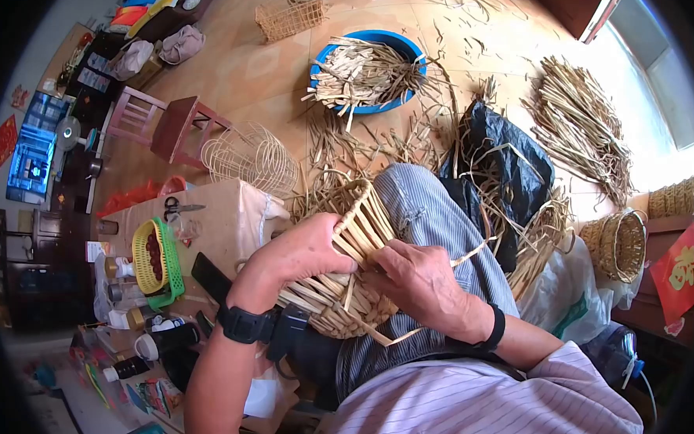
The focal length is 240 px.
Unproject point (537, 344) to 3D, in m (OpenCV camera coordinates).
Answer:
(0.282, 0.186, 0.231)

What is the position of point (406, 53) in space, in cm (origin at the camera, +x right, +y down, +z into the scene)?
(25.1, -69.2, 82.4)

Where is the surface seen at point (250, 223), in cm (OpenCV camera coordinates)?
(-23.8, 1.6, 56.2)

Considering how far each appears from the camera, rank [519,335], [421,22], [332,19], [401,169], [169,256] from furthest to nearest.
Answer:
1. [332,19]
2. [421,22]
3. [169,256]
4. [401,169]
5. [519,335]

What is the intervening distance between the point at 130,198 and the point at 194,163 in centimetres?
47.8

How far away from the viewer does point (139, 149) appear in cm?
125.2

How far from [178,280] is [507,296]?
780mm

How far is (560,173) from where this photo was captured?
70.2 cm

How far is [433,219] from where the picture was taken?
37.9 cm

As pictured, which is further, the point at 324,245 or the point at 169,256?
the point at 169,256

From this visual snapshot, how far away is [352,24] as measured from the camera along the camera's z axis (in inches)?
39.76

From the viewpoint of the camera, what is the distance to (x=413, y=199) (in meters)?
0.392

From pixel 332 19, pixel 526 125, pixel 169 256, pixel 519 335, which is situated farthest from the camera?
pixel 332 19

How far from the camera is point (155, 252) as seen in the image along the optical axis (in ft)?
1.838

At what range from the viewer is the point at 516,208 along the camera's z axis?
69.0 cm

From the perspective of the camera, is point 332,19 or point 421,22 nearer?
point 421,22

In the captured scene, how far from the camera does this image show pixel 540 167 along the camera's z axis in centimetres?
64.8

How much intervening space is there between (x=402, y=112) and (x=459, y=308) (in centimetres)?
83.3

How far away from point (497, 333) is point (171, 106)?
54.46 inches

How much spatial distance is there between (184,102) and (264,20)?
2.218ft

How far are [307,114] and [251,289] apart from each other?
94.3 centimetres

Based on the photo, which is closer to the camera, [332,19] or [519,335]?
[519,335]

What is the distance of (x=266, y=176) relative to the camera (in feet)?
2.386
